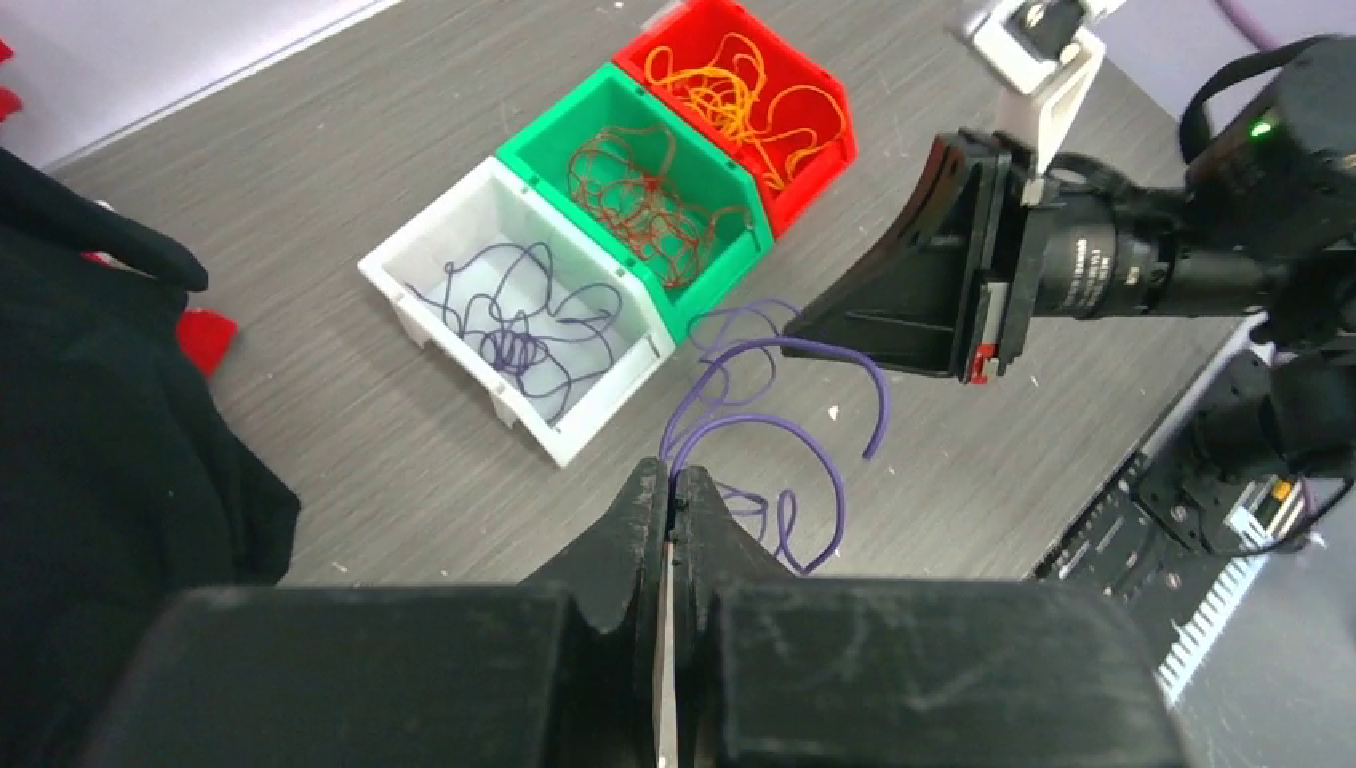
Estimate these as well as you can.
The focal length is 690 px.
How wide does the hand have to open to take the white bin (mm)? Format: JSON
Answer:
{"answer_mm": 120}
